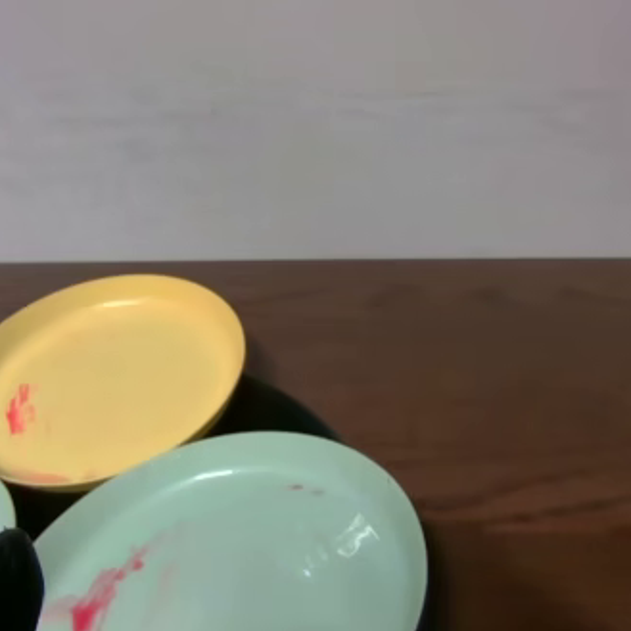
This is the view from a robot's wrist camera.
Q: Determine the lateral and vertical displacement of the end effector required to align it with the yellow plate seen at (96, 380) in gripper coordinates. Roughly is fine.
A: 6 in left / 5 in down
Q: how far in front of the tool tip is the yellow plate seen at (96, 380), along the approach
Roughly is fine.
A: 11 in
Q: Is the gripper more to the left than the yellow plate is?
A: No
